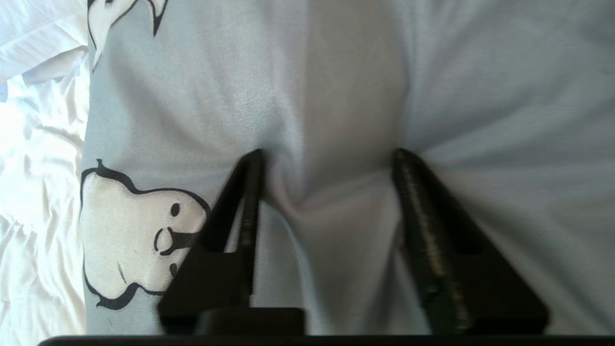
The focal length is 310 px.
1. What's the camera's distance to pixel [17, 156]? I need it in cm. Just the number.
61.5
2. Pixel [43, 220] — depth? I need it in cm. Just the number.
54.4
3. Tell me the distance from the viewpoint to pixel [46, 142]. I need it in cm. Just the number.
58.0
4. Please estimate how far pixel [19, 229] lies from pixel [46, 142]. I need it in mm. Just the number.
167
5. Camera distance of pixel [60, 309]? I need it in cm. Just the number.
48.7
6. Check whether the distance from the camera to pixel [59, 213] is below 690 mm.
Yep.
